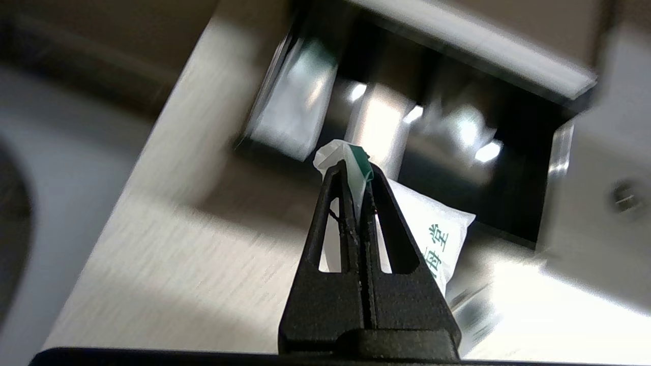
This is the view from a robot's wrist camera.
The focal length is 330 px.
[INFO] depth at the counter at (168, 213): 224 millimetres
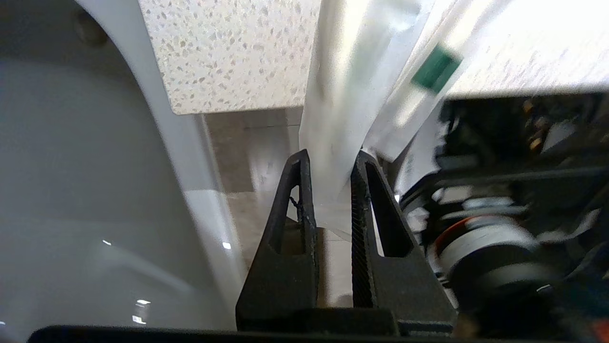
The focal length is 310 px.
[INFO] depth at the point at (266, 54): 219 millimetres
